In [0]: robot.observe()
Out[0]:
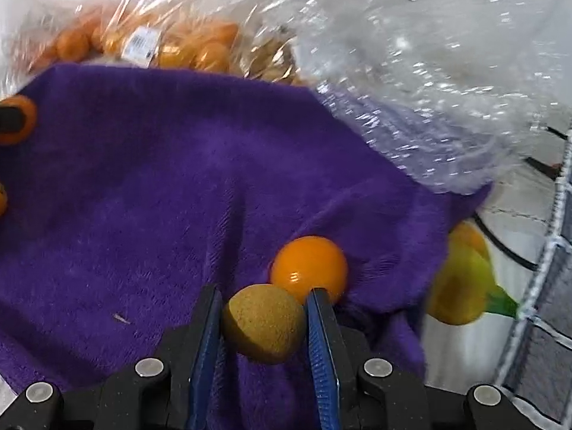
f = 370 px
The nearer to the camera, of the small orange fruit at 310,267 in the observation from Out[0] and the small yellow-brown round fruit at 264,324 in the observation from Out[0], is the small yellow-brown round fruit.
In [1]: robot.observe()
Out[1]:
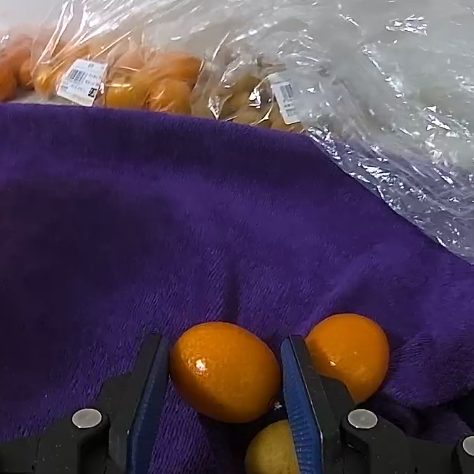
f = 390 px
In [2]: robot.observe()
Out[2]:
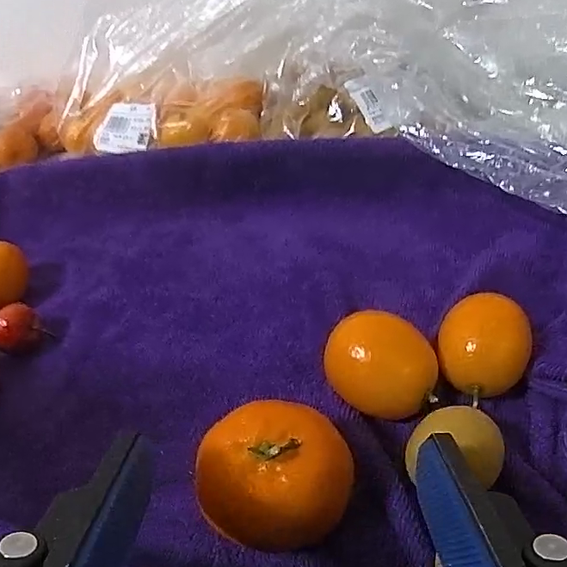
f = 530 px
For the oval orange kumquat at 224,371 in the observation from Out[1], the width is 0.035 metres.
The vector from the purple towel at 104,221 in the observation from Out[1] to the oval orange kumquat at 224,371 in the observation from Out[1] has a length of 0.119 metres.
